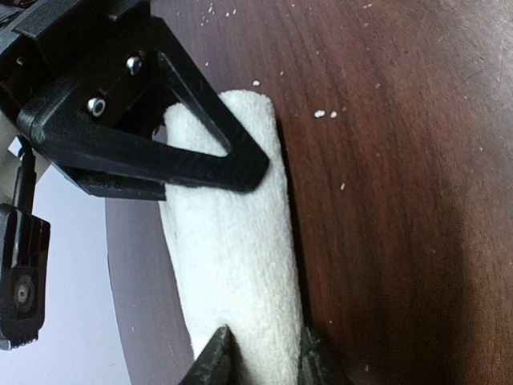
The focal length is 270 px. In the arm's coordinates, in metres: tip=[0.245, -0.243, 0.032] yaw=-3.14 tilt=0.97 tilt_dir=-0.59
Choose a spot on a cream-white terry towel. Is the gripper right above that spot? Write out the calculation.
Cream-white terry towel: at (228, 238)
Going straight down, the gripper lands at: (266, 340)
Error right in the image ~ -0.005 m
Error up in the image ~ 0.040 m
Image right, in the arm's axes = (cos(yaw), sin(yaw)) = (cos(-3.14), sin(-3.14)) = (-1.000, -0.002)
Image up, in the arm's axes = (-sin(yaw), cos(yaw)) = (0.002, -1.000)
Move = error right * image right + error up * image up = -0.005 * (-1.000, -0.002) + 0.040 * (0.002, -1.000) = (0.005, -0.040) m
Goal = tip + move = (0.245, -0.243) + (0.005, -0.040) = (0.250, -0.283) m
Length of the move = sqrt(0.005**2 + (-0.040)**2) = 0.040 m
Lined up (within 0.02 m)? 0.040 >= 0.02, so no
